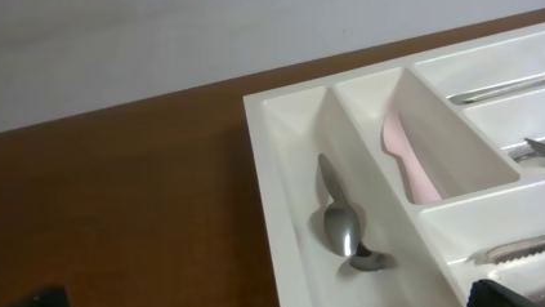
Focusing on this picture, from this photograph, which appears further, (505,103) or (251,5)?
(251,5)

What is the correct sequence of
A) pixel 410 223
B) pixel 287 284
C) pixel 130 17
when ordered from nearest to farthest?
pixel 287 284
pixel 410 223
pixel 130 17

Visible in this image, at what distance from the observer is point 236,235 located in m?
0.351

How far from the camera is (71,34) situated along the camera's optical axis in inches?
22.39

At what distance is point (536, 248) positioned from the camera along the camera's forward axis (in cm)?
27.6

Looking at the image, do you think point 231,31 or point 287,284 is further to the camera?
point 231,31

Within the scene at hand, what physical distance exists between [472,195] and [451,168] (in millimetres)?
85

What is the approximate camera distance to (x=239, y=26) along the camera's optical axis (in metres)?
0.585

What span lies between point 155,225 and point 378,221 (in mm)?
199

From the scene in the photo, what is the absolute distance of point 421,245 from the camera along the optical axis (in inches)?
9.98

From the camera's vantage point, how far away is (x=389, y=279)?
28.4 cm

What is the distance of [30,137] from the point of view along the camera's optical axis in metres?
0.598

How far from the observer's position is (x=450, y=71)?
1.452ft

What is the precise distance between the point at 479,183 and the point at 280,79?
335 millimetres

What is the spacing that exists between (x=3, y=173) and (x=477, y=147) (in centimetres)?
53.8

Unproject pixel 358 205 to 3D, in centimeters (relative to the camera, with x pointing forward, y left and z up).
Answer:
(34.8, -7.2, -4.3)

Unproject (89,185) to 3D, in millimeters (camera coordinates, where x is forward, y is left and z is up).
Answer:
(463, 203, -35)

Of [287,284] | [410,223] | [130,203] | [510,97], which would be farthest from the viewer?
[130,203]

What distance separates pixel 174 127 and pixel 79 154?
124mm

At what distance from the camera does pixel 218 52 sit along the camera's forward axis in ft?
1.971

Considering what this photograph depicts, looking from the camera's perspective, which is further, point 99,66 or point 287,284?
point 99,66

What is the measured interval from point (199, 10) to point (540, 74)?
1.384ft

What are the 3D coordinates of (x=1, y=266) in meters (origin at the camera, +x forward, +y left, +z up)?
(0.379, 0.249, -0.104)
